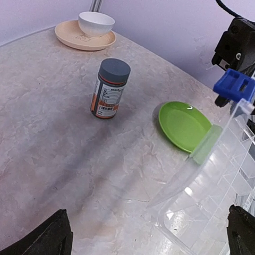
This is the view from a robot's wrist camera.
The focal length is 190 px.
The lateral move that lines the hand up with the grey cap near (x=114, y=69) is 5.1 centimetres to the left.
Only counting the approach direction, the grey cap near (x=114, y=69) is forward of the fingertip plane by 23.9 centimetres.
